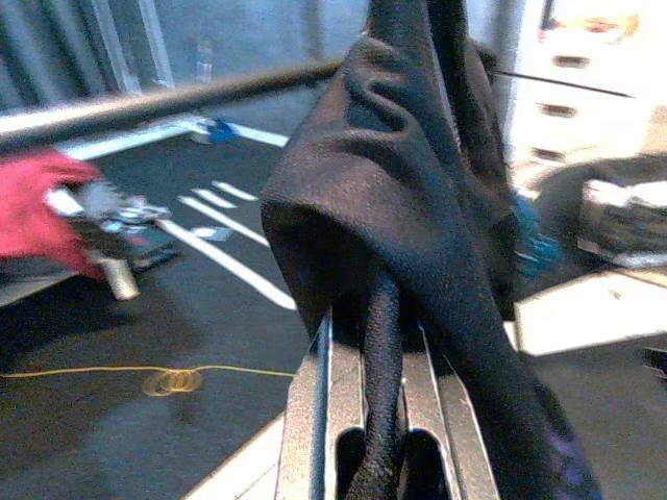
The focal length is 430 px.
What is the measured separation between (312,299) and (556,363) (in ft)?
2.48

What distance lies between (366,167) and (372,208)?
0.01m

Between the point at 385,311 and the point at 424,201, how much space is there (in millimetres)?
29

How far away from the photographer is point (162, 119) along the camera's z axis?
11.16 inches

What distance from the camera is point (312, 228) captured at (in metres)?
0.09

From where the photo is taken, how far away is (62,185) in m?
1.22

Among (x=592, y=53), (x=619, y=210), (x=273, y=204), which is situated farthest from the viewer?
(x=592, y=53)

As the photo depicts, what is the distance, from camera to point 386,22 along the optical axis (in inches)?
4.74

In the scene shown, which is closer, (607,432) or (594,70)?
(607,432)

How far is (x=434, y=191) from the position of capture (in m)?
0.10

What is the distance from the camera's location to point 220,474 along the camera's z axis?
39.06 inches

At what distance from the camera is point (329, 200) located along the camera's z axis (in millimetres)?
87

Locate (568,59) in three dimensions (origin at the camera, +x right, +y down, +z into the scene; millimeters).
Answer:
(685, -559, 1240)

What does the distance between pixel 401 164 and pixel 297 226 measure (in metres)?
0.03

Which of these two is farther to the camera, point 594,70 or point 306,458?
point 594,70

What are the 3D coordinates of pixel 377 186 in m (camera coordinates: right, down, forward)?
(0.009, -0.014, 0.093)

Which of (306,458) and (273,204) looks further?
(273,204)

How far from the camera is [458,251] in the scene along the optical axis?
91 millimetres

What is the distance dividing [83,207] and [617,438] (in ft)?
4.46

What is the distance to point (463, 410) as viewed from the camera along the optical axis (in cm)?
7.1

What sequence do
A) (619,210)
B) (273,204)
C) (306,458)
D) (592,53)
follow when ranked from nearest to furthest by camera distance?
(306,458) → (273,204) → (619,210) → (592,53)

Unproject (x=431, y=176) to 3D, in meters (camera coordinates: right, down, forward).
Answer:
(0.022, -0.017, 0.098)

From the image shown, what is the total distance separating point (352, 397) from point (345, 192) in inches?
1.65
